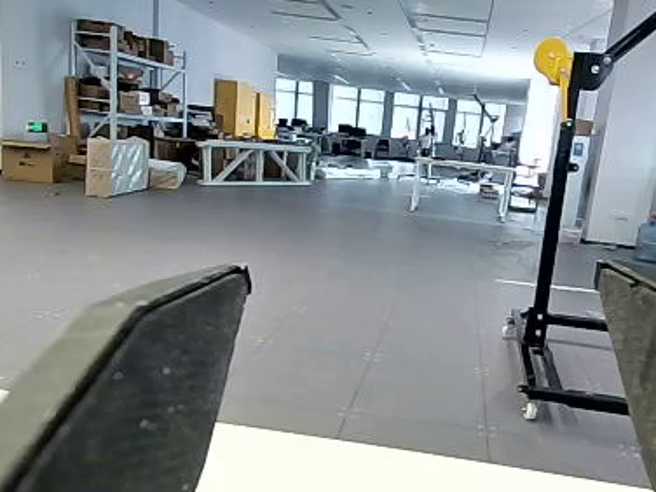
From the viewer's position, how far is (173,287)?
8.1 centimetres

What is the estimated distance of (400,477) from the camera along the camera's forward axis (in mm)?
384

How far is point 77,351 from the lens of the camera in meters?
0.07

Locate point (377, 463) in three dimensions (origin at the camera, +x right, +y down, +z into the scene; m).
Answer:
(0.038, 0.165, 0.400)

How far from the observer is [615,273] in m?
0.09

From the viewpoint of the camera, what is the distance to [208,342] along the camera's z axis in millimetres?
87

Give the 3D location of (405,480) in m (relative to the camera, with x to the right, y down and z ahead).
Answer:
(0.057, 0.171, 0.380)

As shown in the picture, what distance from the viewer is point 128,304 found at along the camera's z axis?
0.07 meters

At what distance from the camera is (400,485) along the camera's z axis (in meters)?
0.37

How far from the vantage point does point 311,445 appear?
0.42 metres

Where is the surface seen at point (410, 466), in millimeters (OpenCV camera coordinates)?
(63, 168, 396)

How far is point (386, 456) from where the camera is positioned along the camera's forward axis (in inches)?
16.07
